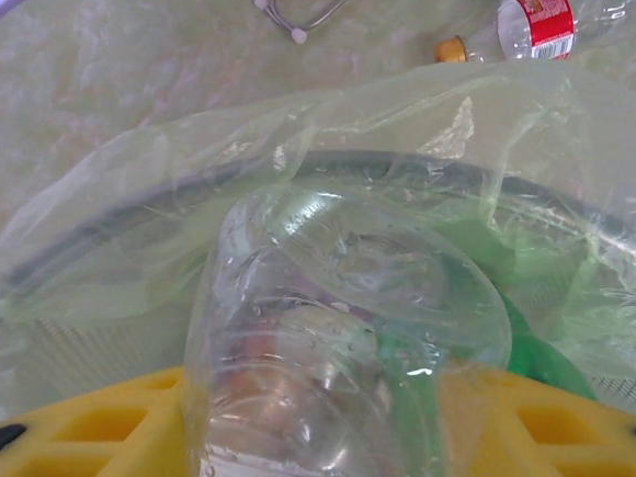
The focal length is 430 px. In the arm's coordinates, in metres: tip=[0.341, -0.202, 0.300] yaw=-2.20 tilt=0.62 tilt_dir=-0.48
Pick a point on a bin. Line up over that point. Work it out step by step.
Bin: at (133, 216)
Going straight down, the gripper lands at: (361, 288)
Gap right in the picture: about -0.048 m
Gap up in the picture: about 0.032 m
Picture right, in the arm's axes = (cos(yaw), sin(yaw)) = (cos(-2.20), sin(-2.20)) = (-0.589, -0.808)
Picture up, in the arm's axes = (-sin(yaw), cos(yaw)) = (0.808, -0.589)
Move = gap right * picture right + gap up * picture up = -0.048 * (-0.589, -0.808) + 0.032 * (0.808, -0.589) = (0.054, 0.020) m
Goal = tip + move = (0.341, -0.202) + (0.054, 0.020) = (0.395, -0.182) m
Distance to move = sqrt(0.054^2 + 0.020^2) = 0.058 m
Already lined up (within 0.02 m)? 0.058 >= 0.02, so no
